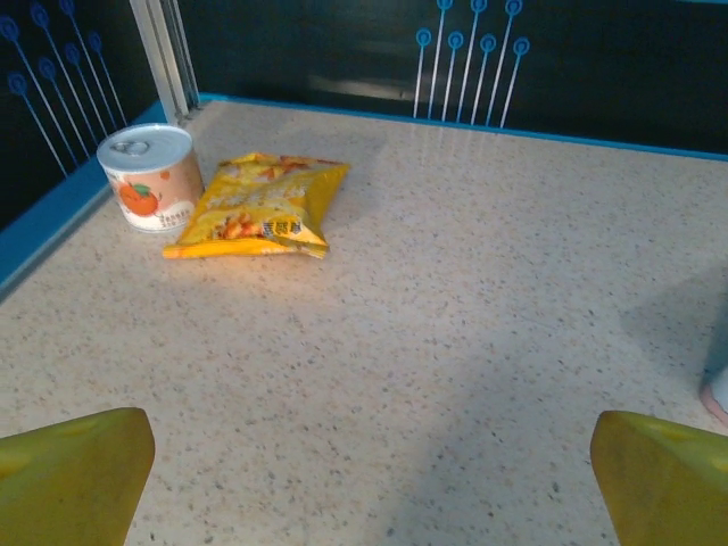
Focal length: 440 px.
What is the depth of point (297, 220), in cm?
33.7
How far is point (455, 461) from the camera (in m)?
0.253
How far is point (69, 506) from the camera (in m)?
0.070
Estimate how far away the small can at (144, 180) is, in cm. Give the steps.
Physical size: about 7.2 cm
Endpoints: (115, 194), (196, 157)
Size in the image = sqrt((196 - 115)^2 + (194 - 157)^2) = 89 px
Depth = focal length * physical size / size in the image = 440 * 7.2 / 89 = 35.6 cm
